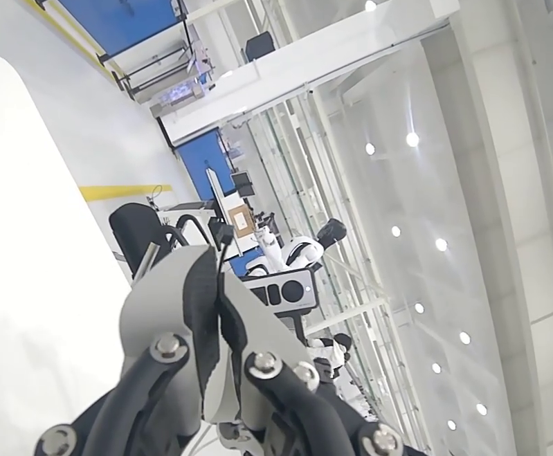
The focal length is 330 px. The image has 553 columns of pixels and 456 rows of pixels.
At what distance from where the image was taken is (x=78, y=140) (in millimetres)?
2297

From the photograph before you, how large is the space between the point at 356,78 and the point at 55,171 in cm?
534.5

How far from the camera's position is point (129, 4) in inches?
115.81

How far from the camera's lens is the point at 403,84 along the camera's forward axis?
4.56 metres

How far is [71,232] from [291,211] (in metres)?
5.51

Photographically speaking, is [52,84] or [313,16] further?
[313,16]

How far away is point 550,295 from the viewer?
361.2 cm

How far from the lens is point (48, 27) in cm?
259.6

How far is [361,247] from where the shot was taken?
18.772 ft

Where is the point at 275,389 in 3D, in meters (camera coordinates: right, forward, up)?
(0.000, 0.078, -0.040)

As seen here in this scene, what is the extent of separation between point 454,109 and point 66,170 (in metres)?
4.53

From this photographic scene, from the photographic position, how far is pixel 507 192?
3.54 m

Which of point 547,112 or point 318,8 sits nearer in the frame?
point 547,112

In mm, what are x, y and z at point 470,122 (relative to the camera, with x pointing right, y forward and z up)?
(2087, 4045, 1125)

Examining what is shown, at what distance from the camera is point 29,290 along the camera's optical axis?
0.27 meters

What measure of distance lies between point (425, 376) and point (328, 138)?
420.5 cm

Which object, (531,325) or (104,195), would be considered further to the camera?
(531,325)
